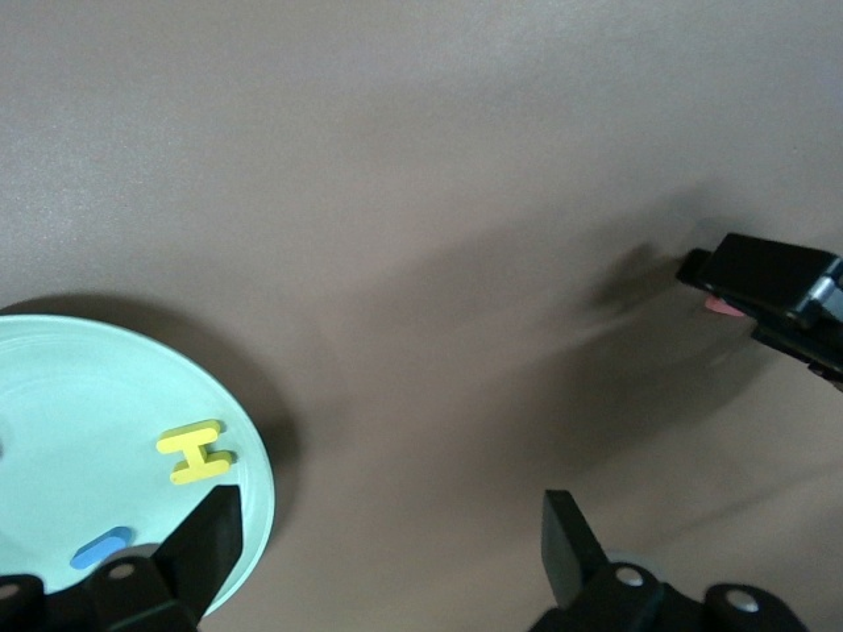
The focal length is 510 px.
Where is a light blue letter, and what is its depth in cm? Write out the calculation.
Location: (102, 545)
Edges: (72, 566), (130, 530)
Apparent size = sqrt((130 - 72)^2 + (566 - 530)^2) = 68 px
Actual size: about 3.5 cm
Depth = focal length * actual size / apparent size = 510 * 3.5 / 68 = 26.2 cm
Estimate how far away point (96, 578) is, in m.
0.102
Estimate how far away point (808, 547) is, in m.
0.406
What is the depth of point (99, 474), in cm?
27.2
